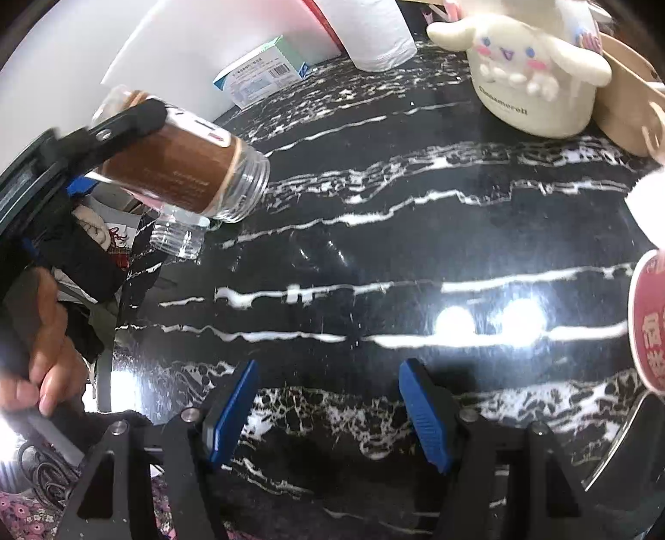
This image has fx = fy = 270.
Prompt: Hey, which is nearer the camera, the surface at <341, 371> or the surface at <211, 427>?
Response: The surface at <211, 427>.

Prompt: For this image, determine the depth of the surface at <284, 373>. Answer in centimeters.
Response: Approximately 16.7 cm.

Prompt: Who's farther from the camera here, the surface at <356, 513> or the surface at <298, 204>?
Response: The surface at <298, 204>.

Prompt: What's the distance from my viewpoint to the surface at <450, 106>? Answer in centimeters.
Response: Approximately 17.5 cm.

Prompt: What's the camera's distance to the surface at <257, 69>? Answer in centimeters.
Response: Approximately 27.9 cm.

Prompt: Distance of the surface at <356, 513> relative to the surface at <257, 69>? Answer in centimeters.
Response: Approximately 47.6 cm.

